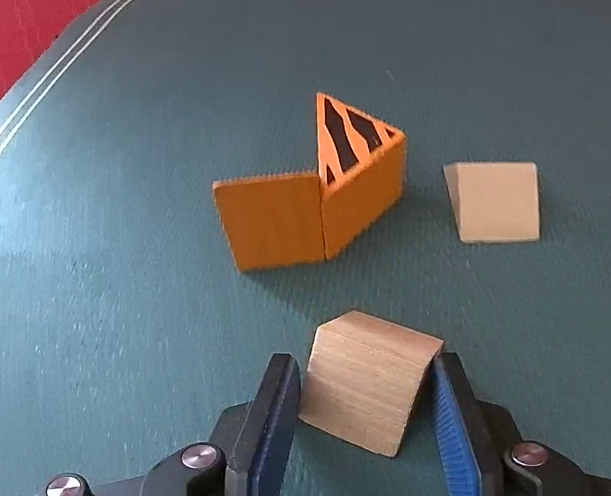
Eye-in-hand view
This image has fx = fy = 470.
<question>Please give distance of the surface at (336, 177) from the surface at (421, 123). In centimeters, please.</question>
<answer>As the crow flies, the surface at (336, 177) to the surface at (421, 123) is 8.2 cm.</answer>
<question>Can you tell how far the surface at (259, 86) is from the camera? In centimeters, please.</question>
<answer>The surface at (259, 86) sits 23.2 cm from the camera.</answer>
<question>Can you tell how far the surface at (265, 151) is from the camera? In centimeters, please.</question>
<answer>From the lens, the surface at (265, 151) is about 19.8 cm away.</answer>
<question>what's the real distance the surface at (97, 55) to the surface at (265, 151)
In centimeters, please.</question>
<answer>The surface at (97, 55) and the surface at (265, 151) sit about 18.3 cm from each other.</answer>
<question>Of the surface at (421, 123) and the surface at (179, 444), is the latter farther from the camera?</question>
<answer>No.</answer>
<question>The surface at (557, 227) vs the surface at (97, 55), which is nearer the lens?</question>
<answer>Between the surface at (97, 55) and the surface at (557, 227), the nearer to the camera turns out to be the surface at (557, 227).</answer>
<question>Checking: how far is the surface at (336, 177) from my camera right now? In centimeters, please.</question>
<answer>The image puts the surface at (336, 177) at a depth of 13.9 cm.</answer>
